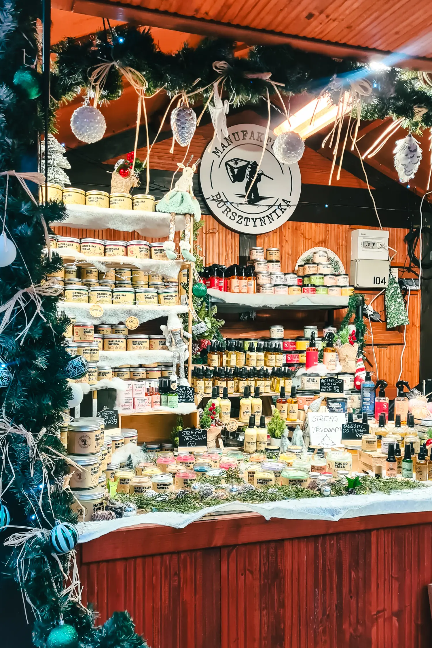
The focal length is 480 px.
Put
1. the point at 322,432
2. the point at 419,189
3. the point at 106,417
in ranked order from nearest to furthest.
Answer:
the point at 106,417, the point at 322,432, the point at 419,189

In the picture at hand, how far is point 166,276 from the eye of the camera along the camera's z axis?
3.52 meters

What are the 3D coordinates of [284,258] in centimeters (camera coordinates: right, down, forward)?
(72, -69, 510)

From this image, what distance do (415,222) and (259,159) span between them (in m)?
2.01

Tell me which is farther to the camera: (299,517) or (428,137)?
(428,137)

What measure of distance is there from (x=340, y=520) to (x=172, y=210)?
222 cm

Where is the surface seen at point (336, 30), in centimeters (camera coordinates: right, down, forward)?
(41, -101, 165)

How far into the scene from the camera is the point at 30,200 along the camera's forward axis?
140cm

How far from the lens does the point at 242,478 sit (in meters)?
2.29

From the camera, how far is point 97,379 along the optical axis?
2.90 m

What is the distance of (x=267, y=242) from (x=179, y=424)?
244 cm

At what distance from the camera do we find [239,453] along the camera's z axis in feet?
8.70

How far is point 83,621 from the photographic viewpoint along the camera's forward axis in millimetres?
1359

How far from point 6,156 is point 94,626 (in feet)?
4.79

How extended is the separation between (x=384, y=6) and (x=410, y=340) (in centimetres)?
460

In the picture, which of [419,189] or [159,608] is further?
[419,189]

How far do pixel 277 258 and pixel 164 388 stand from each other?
2.00 m

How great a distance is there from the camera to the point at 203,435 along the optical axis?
2459mm

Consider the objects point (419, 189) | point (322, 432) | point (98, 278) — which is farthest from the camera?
point (419, 189)

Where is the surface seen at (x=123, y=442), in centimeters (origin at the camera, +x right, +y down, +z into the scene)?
(-46, 60, 242)

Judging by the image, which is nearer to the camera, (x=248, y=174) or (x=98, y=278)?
(x=98, y=278)

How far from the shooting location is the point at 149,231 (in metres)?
3.67

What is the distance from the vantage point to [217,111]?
1944 millimetres
